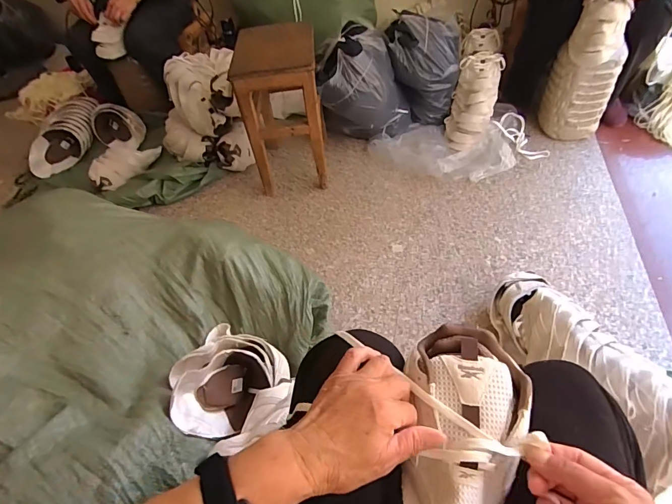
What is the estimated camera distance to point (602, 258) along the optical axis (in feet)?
3.367

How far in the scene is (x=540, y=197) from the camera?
1200 mm

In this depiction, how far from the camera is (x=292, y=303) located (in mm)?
859

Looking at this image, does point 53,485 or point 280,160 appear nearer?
point 53,485

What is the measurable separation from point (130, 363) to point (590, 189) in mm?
1352

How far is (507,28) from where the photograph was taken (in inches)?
61.70

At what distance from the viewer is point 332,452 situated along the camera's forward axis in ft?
0.959

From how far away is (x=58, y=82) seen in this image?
64.84 inches

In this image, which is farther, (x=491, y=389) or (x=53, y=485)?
(x=53, y=485)

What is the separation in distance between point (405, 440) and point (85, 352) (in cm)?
61.8

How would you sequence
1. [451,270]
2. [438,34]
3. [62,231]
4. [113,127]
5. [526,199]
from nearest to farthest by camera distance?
[62,231] → [451,270] → [526,199] → [438,34] → [113,127]

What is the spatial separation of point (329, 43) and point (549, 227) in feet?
3.165

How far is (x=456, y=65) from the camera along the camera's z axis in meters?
1.351

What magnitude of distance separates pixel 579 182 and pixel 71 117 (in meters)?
1.841

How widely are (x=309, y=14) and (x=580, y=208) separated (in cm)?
135.5

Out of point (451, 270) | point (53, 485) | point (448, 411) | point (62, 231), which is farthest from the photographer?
point (451, 270)

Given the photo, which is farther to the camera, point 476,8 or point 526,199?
point 476,8

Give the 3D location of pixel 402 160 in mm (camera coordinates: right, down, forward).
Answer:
(237, -327, 1354)

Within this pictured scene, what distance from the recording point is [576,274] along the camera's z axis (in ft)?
3.274

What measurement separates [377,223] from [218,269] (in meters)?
0.531

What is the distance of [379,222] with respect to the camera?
1.174 metres

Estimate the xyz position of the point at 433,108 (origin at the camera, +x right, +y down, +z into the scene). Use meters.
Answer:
(0.365, -0.540, 1.430)

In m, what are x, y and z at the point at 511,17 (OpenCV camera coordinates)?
(0.712, -0.949, 1.541)
